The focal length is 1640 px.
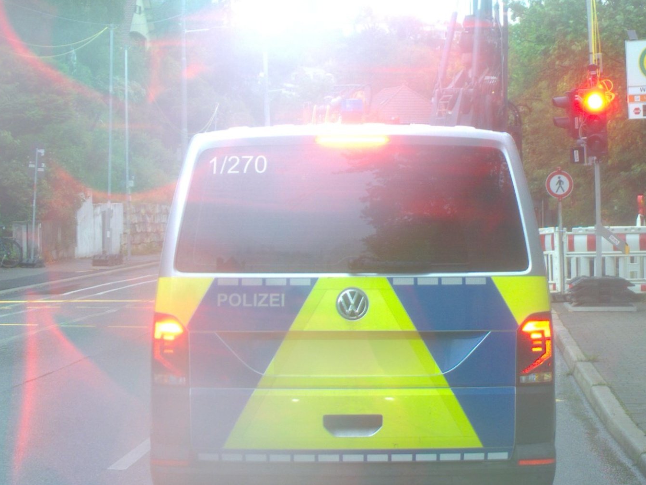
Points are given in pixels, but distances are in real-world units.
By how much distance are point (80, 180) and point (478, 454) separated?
124 feet

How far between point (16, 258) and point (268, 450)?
112ft

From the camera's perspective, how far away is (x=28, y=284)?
3244cm

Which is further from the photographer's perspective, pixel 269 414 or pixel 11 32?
pixel 11 32

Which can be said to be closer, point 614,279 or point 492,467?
point 492,467

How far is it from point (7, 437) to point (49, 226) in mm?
29593

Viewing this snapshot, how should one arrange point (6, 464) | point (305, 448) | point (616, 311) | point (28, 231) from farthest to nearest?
point (28, 231), point (616, 311), point (6, 464), point (305, 448)

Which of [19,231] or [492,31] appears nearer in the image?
[19,231]

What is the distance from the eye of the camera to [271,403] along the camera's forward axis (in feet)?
22.9

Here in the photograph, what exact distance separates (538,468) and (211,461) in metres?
1.39

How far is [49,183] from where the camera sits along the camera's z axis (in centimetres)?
4063

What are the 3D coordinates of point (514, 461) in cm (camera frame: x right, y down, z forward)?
(82, 93, 700)

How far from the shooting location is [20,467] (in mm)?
10102

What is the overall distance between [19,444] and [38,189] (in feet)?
106

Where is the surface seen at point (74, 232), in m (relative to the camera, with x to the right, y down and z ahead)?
(-6.74, -0.28, 44.57)

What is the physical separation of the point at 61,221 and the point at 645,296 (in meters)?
22.5

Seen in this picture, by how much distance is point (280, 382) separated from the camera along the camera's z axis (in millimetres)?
7008

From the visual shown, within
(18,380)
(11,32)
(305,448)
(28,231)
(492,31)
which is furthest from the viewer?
(492,31)

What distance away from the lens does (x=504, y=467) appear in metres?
7.00

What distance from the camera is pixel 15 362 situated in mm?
16511

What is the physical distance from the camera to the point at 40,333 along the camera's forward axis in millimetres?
20108

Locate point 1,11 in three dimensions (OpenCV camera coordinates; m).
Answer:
(-9.52, -6.80, 48.84)

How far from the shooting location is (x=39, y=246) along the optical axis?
4088cm
